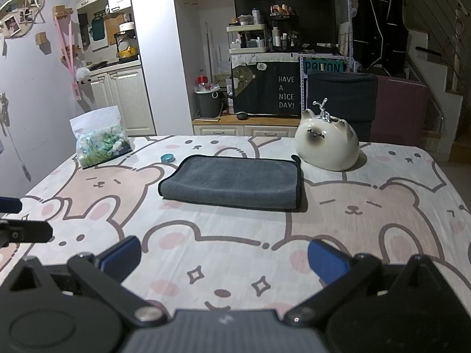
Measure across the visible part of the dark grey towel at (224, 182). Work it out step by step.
Actual span ≈ 30.1 cm
Edges: (160, 182), (302, 183)
Span in pixels = √((302 - 160)² + (183 - 182)²) = 142 px
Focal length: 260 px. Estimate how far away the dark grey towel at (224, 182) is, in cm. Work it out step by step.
Distance = focal length · actual span / span in pixels = 260 · 30.1 / 142 = 55.1 cm
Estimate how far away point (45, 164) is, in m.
0.982
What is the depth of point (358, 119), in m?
1.210
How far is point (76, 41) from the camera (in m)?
1.029
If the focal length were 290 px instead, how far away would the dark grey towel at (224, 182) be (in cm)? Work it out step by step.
Distance = focal length · actual span / span in pixels = 290 · 30.1 / 142 = 61.5 cm
